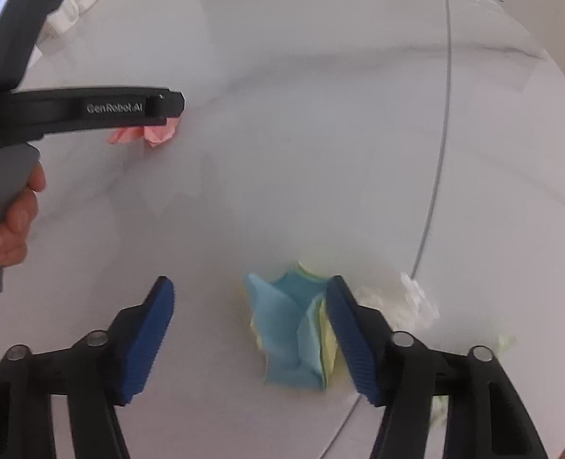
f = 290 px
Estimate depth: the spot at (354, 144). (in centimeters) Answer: Looks like 19.9 centimeters.
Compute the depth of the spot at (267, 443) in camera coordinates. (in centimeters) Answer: Maybe 13.5 centimeters.
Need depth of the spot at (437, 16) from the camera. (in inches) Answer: It's 10.2 inches away.
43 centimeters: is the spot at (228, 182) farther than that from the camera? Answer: No.
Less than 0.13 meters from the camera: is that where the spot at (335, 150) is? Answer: No.
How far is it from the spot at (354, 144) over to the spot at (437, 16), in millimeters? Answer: Around 260 millimeters.
